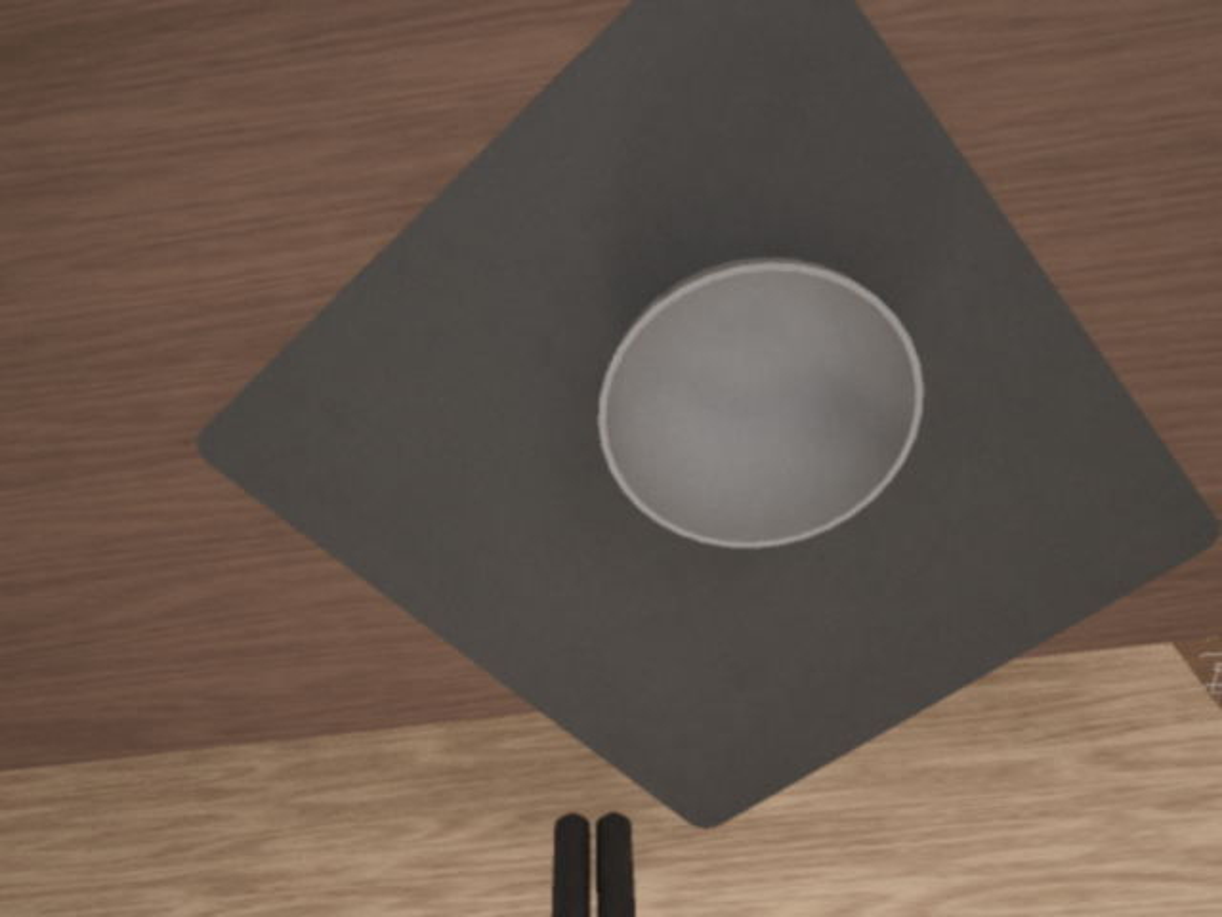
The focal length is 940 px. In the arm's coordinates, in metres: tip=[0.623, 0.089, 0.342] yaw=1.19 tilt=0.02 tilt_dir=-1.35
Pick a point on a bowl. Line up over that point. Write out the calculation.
Bowl: pixel (760, 402)
Going straight down, the gripper lands at: (600, 174)
Gap right in the image ≈ 0.076 m
Gap up in the image ≈ -0.107 m
Image right, in the arm's axes = (cos(yaw), sin(yaw)) = (cos(1.19), sin(1.19)) = (0.372, 0.928)
Image up, in the arm's axes = (-sin(yaw), cos(yaw)) = (-0.928, 0.372)
Move = gap right × image right + gap up × image up = 0.076 × (0.372, 0.928) + (-0.107) × (-0.928, 0.372) = (0.128, 0.031) m
Goal = tip + move = (0.623, 0.089) + (0.128, 0.031) = (0.751, 0.120) m
Distance to move = √(0.128² + 0.031²) = 0.132 m
Lined up before the move (within 0.02 m)? 0.132 ≥ 0.02, so no
